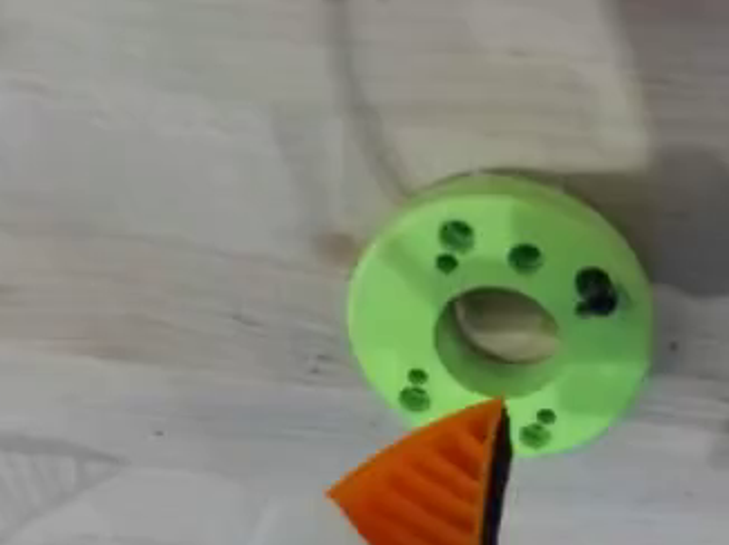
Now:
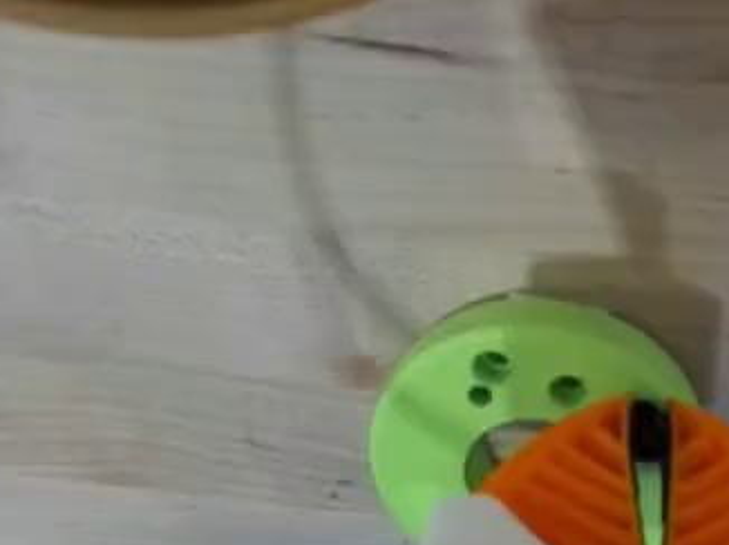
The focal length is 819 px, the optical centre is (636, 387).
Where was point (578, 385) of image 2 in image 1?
[535, 254]
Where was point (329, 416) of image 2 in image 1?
[310, 292]
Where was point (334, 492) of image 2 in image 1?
[314, 367]
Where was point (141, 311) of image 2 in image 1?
[135, 188]
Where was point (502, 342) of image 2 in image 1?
[465, 214]
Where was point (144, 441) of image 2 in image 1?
[138, 316]
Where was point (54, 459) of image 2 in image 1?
[54, 333]
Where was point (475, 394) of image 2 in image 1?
[442, 261]
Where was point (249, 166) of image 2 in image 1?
[234, 47]
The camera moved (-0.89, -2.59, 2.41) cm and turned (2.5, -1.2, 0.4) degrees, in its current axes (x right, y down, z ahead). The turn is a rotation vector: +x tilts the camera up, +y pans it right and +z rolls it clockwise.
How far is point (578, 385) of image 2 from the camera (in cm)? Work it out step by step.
Same point in image 1: (535, 254)
Lens distortion: small
With the camera's turn undone = (535, 254) rotated by (-2.5, 1.2, -0.4) degrees = (552, 291)
Shift in y = 291 - 385 = -94 px
Pixels from centre = 291 - 387 = -96 px
Depth = (focal length · move down - pixels from centre · move ahead) / shift = (819 · (-2.59) - (-96) · 2.41) / (-94) = (-2121.21 - (-231.36)) / (-94) = -1889.85 / (-94) = 20.1 cm
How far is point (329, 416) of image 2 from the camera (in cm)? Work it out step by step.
Same point in image 1: (310, 292)
Lens distortion: small
With the camera's turn undone = (310, 292) rotated by (-2.5, 1.2, -0.4) degrees = (330, 331)
Shift in y = 331 - 416 = -85 px
Pixels from centre = 331 - 387 = -56 px
Depth = (focal length · move down - pixels from centre · move ahead) / shift = (819 · (-2.59) - (-56) · 2.41) / (-85) = (-2121.21 - (-134.96)) / (-85) = -1986.25 / (-85) = 23.4 cm
